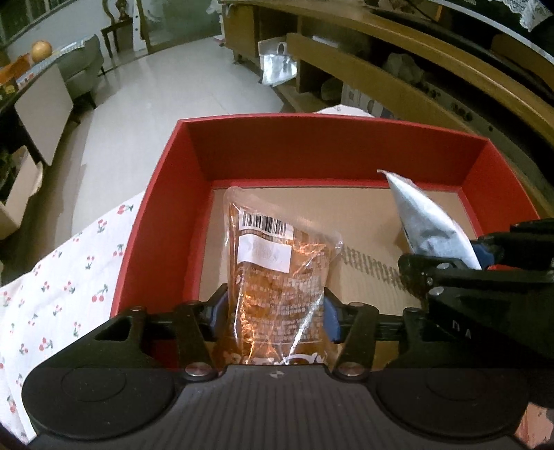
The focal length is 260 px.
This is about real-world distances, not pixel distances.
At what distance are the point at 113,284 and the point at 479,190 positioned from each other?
1.120ft

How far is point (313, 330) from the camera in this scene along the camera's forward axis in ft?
0.427

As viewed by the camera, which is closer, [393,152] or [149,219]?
[149,219]

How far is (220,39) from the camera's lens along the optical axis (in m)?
1.506

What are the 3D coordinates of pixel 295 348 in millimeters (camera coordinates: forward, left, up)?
(126, -10, -60)

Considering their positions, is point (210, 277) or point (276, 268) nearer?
point (276, 268)

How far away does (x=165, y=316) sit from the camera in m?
0.094

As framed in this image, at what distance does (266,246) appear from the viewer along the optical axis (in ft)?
0.475

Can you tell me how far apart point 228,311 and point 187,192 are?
0.098 metres

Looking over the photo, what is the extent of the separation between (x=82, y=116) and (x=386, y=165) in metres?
1.506

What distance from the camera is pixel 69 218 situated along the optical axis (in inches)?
23.25

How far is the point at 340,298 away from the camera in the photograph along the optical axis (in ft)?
0.550

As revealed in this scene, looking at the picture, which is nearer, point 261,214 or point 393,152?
point 261,214

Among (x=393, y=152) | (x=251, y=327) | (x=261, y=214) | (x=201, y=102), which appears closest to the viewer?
(x=251, y=327)

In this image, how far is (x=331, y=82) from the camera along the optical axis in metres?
0.587

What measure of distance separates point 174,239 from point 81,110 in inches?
59.24

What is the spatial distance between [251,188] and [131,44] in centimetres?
308.4

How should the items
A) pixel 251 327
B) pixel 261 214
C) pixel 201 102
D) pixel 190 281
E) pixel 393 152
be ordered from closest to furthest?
pixel 251 327 → pixel 261 214 → pixel 190 281 → pixel 393 152 → pixel 201 102

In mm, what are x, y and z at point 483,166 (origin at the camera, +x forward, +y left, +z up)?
(186, -202, 65)

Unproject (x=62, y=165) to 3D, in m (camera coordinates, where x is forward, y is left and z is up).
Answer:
(0.748, 0.863, 0.274)

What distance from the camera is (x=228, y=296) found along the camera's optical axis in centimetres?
13.1

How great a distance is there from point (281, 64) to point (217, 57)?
0.924 meters

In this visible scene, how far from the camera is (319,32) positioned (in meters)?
0.452
